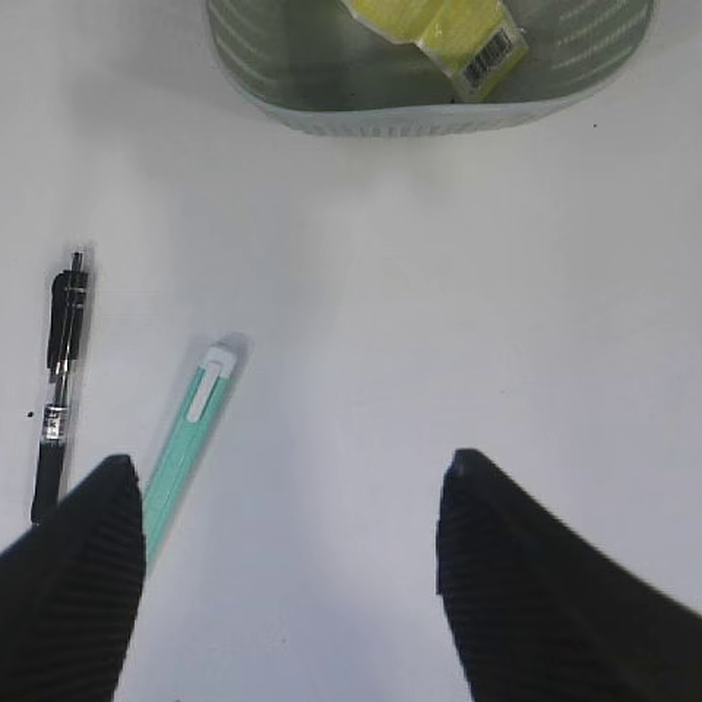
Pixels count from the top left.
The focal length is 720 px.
What horizontal-and-vertical displacement aligns the gripper with the waste paper at column 443, row 29? Use a full sentence.
=> The lateral and vertical move bringing the gripper in line with the waste paper at column 443, row 29 is 2.8 inches to the right and 2.4 inches up.
sideways offset the basket at column 407, row 110 vs gripper
Use a full sentence.
=> The left-right offset of the basket at column 407, row 110 with respect to the end effector is 1.6 inches to the right.
how far do the fingers have to go forward to get to the waste paper at column 443, row 29
Use a full sentence.
=> The fingertips would draw even with the waste paper at column 443, row 29 after a forward move of 8.8 inches.
